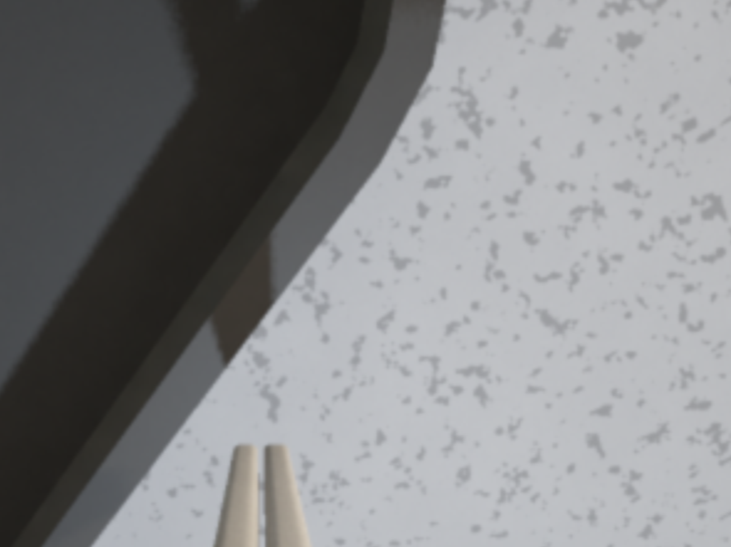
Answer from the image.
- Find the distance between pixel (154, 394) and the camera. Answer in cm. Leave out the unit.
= 13.2
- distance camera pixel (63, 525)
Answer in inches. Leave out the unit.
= 5.5
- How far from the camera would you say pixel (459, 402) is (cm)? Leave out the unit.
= 19.3
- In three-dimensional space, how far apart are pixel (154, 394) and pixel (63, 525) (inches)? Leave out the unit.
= 1.3
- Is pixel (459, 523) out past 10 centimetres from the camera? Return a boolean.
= True
